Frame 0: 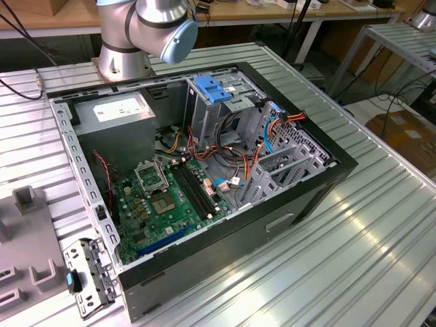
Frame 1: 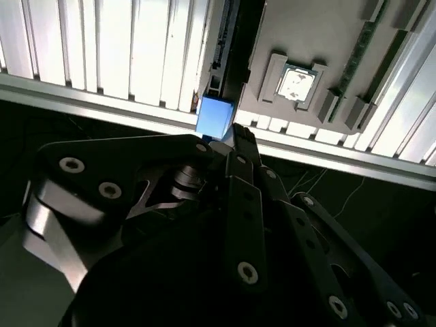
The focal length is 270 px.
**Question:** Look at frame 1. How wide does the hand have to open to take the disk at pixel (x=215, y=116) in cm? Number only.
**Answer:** 2

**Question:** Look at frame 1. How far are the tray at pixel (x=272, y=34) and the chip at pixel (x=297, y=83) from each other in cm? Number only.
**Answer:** 6

